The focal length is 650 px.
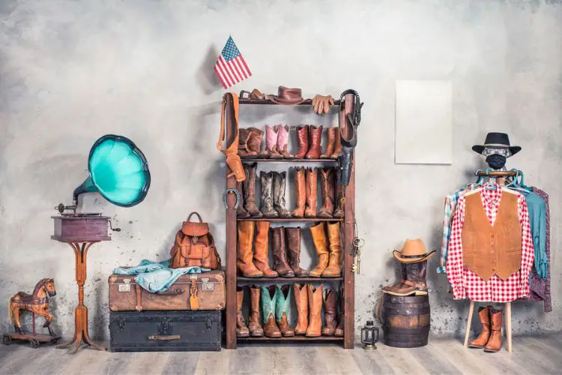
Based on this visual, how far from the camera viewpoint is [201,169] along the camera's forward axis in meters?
5.47

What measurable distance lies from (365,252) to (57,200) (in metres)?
2.64

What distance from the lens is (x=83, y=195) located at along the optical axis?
5.46m

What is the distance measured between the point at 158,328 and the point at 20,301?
1202 millimetres

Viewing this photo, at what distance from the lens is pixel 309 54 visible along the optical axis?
5508 mm

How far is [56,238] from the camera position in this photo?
4.91 metres

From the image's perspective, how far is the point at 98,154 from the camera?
484cm

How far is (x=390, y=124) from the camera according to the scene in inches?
218

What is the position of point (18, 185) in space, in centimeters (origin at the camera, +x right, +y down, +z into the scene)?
(-221, -2, 544)

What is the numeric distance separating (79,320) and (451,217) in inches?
120

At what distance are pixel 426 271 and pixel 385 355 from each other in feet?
3.15

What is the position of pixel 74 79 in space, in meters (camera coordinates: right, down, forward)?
(-1.74, -0.91, 5.45)

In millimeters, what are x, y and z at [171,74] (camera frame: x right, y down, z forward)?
(-927, -952, 5465)

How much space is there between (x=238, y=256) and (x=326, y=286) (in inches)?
32.6

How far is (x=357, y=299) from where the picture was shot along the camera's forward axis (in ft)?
18.1

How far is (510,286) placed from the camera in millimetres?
5066

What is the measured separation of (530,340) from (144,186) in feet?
11.3

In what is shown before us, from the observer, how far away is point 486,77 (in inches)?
221
